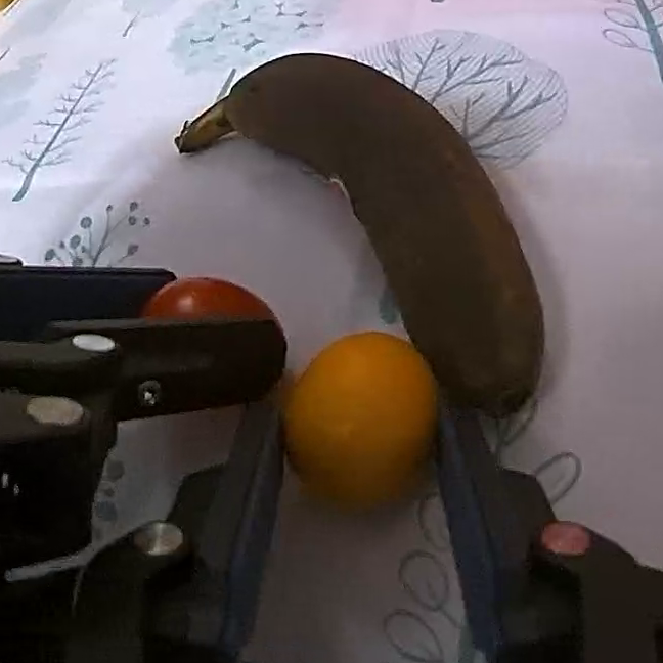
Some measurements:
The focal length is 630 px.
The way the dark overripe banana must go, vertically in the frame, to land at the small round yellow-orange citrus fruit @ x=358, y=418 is down.
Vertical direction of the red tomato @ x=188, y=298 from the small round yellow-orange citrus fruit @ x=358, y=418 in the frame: up
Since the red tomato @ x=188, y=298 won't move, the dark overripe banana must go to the left in the image to meet it.
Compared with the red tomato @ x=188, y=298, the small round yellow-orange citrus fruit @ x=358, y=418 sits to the right in the photo.
